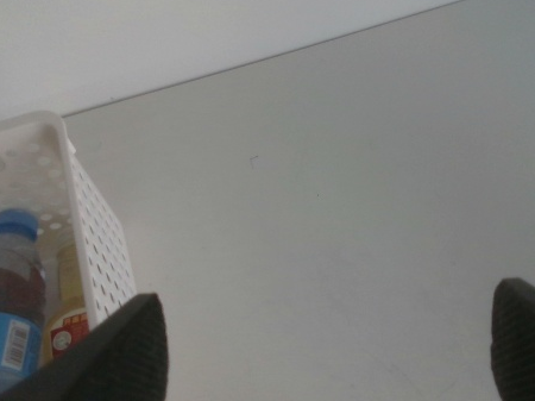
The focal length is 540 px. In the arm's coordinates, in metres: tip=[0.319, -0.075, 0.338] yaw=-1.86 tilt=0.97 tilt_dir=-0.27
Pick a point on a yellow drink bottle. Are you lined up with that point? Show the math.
Yellow drink bottle: pixel (67, 318)
Where the gripper would land if lowered straight down: below the image
Gap right in the image ~ -0.197 m
Gap up in the image ~ 0.101 m
Image right, in the arm's axes = (cos(yaw), sin(yaw)) = (cos(-1.86), sin(-1.86)) = (-0.285, -0.958)
Image up, in the arm's axes = (-sin(yaw), cos(yaw)) = (0.958, -0.285)
Move = gap right * image right + gap up * image up = -0.197 * (-0.285, -0.958) + 0.101 * (0.958, -0.285) = (0.153, 0.160) m
Target = tip + move = (0.319, -0.075) + (0.153, 0.160) = (0.472, 0.085) m
Length of the move = sqrt(0.153**2 + 0.160**2) = 0.221 m
Lined up (within 0.02 m)? 0.221 >= 0.02, so no
